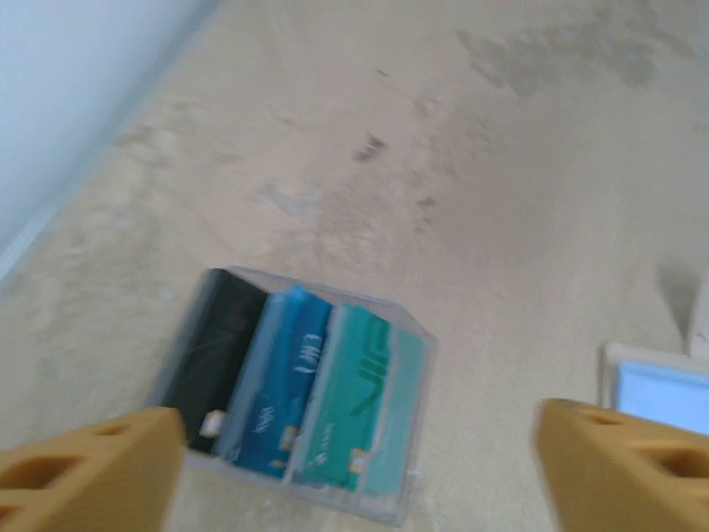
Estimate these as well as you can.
In which direction and by how much should the end effector translate sideways to align with the credit cards at column 299, row 388?
left: 3 centimetres

How much further along its pointing direction must the tool tip go to reach the level of the credit cards at column 299, row 388?
10 centimetres

